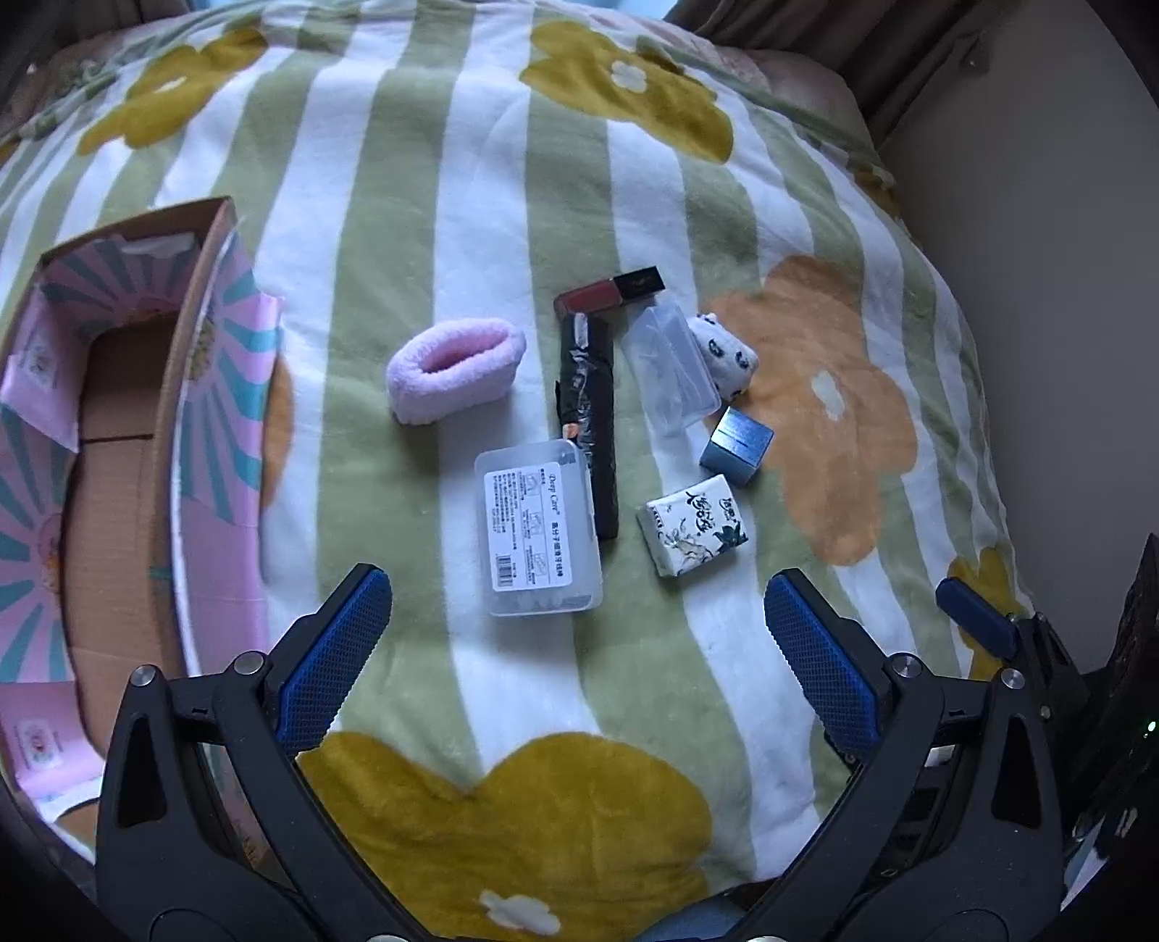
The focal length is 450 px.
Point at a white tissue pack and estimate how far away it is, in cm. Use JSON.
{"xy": [692, 524], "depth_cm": 26.2}
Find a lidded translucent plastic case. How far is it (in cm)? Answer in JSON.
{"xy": [540, 535], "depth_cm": 21.5}
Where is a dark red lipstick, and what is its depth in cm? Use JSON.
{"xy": [609, 292], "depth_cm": 30.5}
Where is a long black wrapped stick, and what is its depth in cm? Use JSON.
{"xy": [595, 428], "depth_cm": 27.4}
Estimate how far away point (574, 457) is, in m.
0.227
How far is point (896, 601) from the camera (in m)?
0.295
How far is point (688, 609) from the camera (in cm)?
26.4
